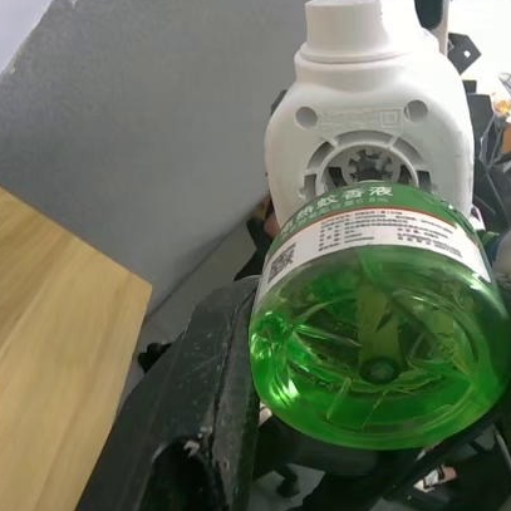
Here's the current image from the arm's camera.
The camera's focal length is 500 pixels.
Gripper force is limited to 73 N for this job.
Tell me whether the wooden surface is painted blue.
No, it is a light wood colour.
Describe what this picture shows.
A mosquito repellent device with a white plastic body and a clear container of green liquid is seen up close above dark gripper parts, with a light wooden surface to the left and a grey panel behind.
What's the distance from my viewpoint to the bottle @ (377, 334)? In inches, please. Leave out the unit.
3.1
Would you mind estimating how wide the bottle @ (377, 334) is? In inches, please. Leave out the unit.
1.6
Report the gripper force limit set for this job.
73 N
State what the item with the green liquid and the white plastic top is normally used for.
Repelling mosquitoes
